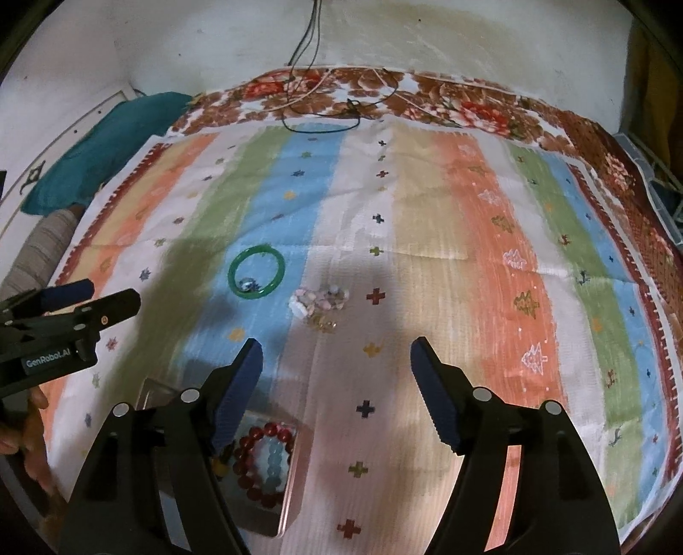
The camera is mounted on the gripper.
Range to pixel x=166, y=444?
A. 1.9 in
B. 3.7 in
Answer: A. 1.9 in
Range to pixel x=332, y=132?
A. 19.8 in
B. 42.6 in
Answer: A. 19.8 in
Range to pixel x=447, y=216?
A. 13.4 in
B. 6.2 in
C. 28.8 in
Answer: A. 13.4 in
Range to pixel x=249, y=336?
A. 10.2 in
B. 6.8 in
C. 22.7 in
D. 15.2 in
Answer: A. 10.2 in
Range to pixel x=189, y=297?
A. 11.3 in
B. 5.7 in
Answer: A. 11.3 in
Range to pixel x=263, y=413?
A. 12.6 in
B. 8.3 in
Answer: B. 8.3 in
